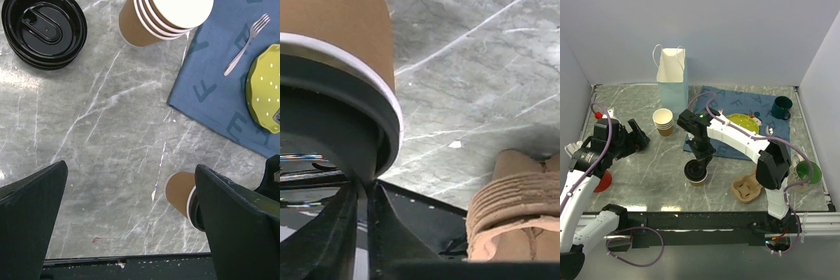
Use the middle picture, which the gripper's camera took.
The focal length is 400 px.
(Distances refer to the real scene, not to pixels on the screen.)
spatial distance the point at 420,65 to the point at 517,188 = 10.0 centimetres
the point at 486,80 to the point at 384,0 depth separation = 5.3 centimetres
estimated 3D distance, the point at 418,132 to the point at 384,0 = 11.4 centimetres
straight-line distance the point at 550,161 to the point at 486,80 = 8.9 centimetres
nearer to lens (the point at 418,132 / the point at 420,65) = the point at 420,65
